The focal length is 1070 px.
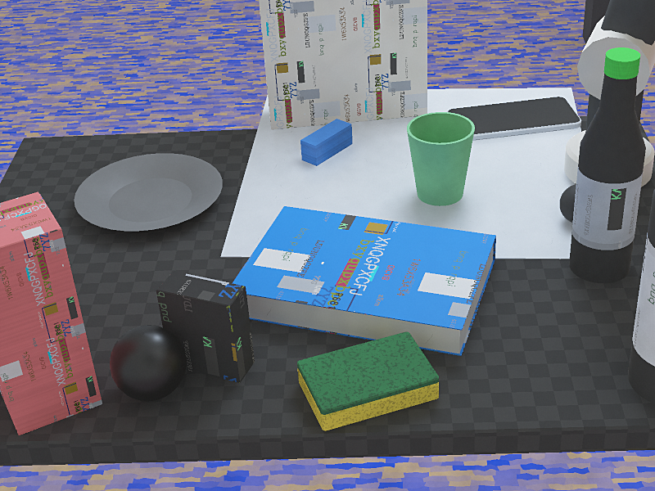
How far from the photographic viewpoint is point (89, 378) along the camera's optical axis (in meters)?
0.927

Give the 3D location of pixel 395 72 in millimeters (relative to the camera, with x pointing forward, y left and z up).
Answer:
(1324, -85, 215)

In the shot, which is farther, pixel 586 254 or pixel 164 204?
pixel 164 204

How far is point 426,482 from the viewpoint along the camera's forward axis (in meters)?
1.881

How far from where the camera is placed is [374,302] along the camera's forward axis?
997mm

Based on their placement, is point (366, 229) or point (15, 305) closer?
point (15, 305)

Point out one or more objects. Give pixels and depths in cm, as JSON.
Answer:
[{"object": "sponge", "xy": [367, 380], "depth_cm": 91.7}, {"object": "box", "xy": [209, 324], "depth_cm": 93.4}]

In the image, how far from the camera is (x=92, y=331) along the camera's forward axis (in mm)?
1036

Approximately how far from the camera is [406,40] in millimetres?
1302

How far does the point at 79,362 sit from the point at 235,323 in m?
0.137

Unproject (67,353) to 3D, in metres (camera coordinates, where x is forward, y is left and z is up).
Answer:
(0.903, 0.220, -0.092)

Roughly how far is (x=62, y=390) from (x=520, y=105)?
710mm

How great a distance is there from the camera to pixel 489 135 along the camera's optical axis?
4.268 ft

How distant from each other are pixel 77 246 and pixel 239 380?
302mm

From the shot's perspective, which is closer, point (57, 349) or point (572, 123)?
point (57, 349)

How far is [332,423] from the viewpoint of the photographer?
2.956 feet

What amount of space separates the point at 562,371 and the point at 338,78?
1.729 ft

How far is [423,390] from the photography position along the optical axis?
0.917 m
